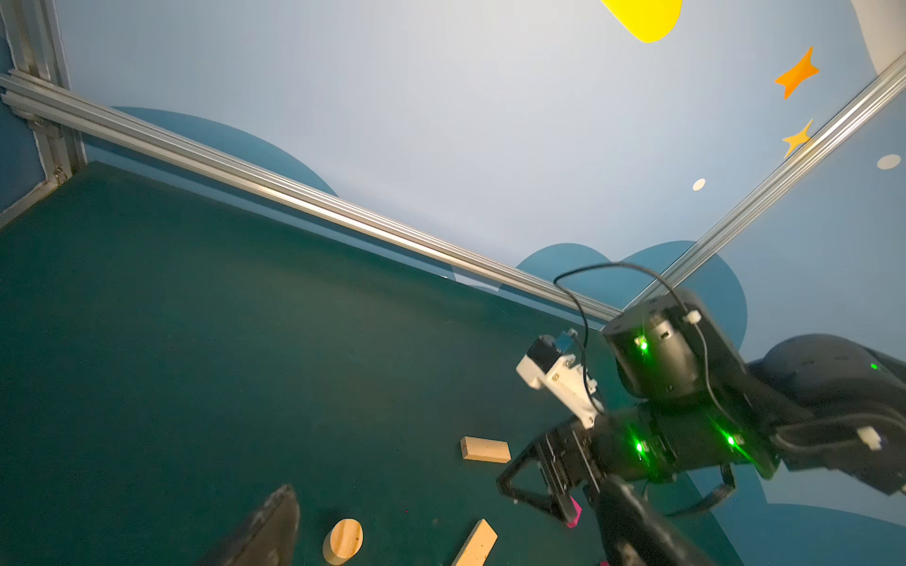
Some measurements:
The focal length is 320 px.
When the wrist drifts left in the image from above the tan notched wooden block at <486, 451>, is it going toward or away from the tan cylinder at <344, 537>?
toward
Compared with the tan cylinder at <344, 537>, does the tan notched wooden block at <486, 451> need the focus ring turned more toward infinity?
yes
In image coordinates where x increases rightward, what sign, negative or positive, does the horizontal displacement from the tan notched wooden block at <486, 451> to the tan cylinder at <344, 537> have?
negative
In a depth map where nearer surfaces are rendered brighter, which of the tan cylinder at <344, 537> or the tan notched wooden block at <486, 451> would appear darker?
the tan notched wooden block
